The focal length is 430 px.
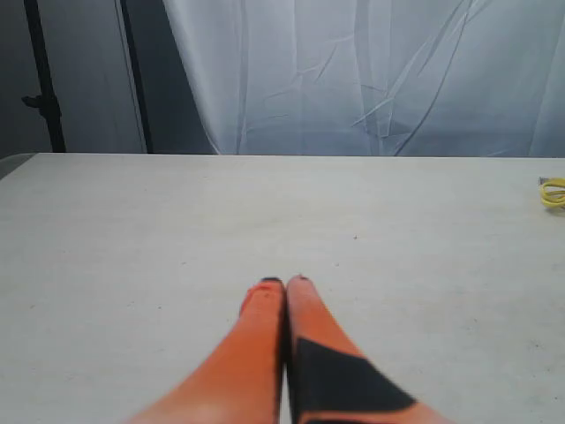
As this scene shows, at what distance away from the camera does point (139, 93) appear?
3.657 feet

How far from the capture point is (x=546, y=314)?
396 millimetres

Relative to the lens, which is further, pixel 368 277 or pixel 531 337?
pixel 368 277

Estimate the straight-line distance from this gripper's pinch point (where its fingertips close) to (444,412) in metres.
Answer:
0.256

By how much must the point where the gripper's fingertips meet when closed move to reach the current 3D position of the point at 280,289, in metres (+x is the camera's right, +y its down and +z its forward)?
(-0.002, -0.008, -0.011)

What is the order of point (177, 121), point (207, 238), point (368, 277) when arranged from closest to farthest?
point (368, 277), point (207, 238), point (177, 121)

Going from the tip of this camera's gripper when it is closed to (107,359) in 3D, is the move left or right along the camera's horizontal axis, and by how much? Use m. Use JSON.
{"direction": "left", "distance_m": 0.142}

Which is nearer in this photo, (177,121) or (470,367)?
(470,367)

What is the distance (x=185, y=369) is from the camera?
0.345 metres

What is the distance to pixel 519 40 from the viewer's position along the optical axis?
70.2 centimetres

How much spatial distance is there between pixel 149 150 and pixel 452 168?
80.8cm

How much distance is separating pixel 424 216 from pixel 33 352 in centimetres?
43.5

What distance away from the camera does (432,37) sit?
71.2 cm

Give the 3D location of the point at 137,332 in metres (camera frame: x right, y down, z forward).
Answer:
(-0.124, 0.121, 0.379)

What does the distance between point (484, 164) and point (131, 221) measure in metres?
0.527

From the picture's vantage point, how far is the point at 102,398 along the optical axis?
1.061 feet

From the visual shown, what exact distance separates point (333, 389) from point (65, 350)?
14.31 inches

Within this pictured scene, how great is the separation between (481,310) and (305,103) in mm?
477

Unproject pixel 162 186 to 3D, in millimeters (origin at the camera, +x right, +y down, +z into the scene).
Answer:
(-168, -8, 620)

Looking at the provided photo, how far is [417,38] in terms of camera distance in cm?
71.4

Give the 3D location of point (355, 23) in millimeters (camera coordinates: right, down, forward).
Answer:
(121, -275, 712)

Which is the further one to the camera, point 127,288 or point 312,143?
point 312,143

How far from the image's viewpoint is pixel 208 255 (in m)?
0.473

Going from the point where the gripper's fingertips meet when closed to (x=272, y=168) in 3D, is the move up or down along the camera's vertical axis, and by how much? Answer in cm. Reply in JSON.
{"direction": "up", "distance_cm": 7.0}

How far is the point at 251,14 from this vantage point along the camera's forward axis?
71.3cm

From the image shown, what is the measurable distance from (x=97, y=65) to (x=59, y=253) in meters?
0.747

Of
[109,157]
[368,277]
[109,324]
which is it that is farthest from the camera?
[109,157]
